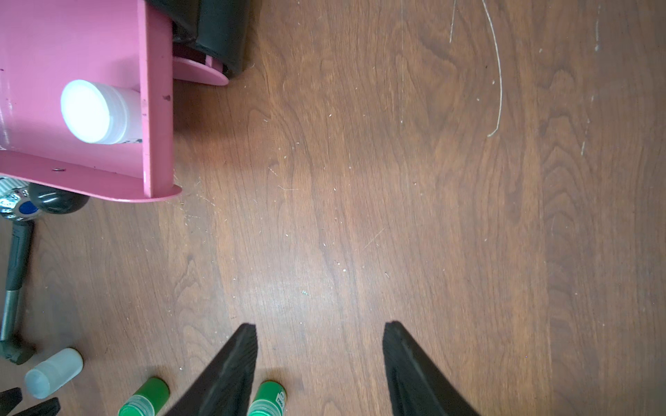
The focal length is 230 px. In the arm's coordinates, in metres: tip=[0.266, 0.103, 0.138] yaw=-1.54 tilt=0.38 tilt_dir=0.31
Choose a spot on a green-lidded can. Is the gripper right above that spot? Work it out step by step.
Green-lidded can: pixel (149, 399)
Going straight down, the gripper lands at: (340, 247)
Error right in the picture ≈ -0.201 m
Error up in the picture ≈ -0.160 m
Picture right, in the arm's axes = (cos(yaw), sin(yaw)) = (cos(-1.54), sin(-1.54)) = (0.031, -1.000)
Picture up, in the arm's axes = (-sin(yaw), cos(yaw)) = (1.000, 0.031)
Move = error right * picture right + error up * picture up = -0.201 * (0.031, -1.000) + (-0.160) * (1.000, 0.031) = (-0.166, 0.196) m
Goal = tip + move = (0.266, 0.103) + (-0.166, 0.196) = (0.100, 0.299) m
Distance to move = sqrt((-0.166)^2 + 0.196^2) = 0.257 m
Lined up (within 0.02 m)? 0.257 >= 0.02, so no
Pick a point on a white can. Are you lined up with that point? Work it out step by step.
White can: pixel (100, 109)
Going straight down, the gripper lands at: (340, 247)
Error right in the picture ≈ -0.133 m
Error up in the picture ≈ 0.096 m
Picture right, in the arm's axes = (cos(yaw), sin(yaw)) = (cos(-1.54), sin(-1.54)) = (0.031, -1.000)
Picture up, in the arm's axes = (-sin(yaw), cos(yaw)) = (1.000, 0.031)
Move = error right * picture right + error up * picture up = -0.133 * (0.031, -1.000) + 0.096 * (1.000, 0.031) = (0.092, 0.136) m
Goal = tip + move = (0.266, 0.103) + (0.092, 0.136) = (0.358, 0.239) m
Distance to move = sqrt(0.092^2 + 0.136^2) = 0.164 m
Lined up (within 0.02 m)? 0.164 >= 0.02, so no
